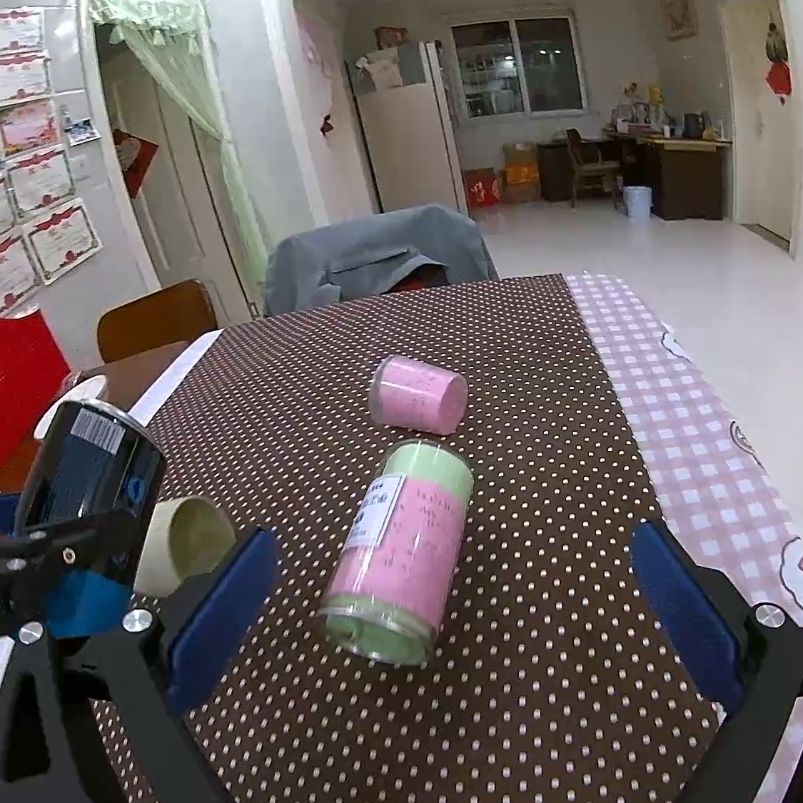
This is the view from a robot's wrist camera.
Prompt: The smaller pink canister at pixel (420, 394) less wide than 4 in?
1: No 2: Yes
Response: 2

Prompt: What's the span of the smaller pink canister at pixel (420, 394) along its longest direction?
1: 0.6 in 2: 1.0 in 3: 1.9 in 4: 3.4 in
Response: 4

Prompt: Next: the smaller pink canister at pixel (420, 394) or the pink-and-green canister at pixel (399, 547), which is closer to the camera?
1: the smaller pink canister 2: the pink-and-green canister
Response: 2

Prompt: In this picture, how far from the camera is the tabletop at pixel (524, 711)?
1: 3.5 in 2: 16.6 in 3: 35.8 in 4: 7.7 in
Response: 4

